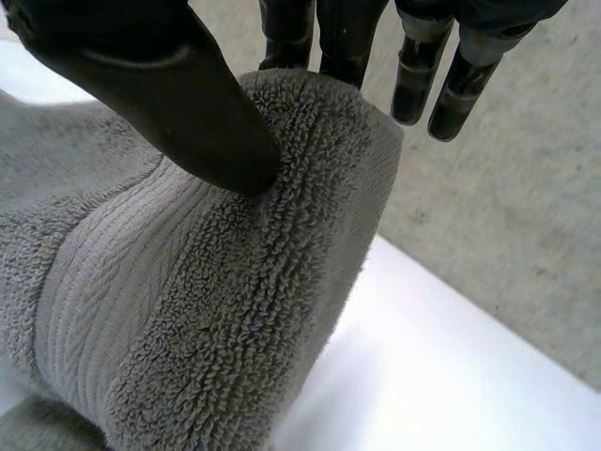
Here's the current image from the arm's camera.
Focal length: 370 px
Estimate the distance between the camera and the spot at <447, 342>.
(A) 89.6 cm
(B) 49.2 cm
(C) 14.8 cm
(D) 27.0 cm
B
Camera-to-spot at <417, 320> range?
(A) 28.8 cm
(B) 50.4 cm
B
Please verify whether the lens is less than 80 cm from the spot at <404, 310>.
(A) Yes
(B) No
A
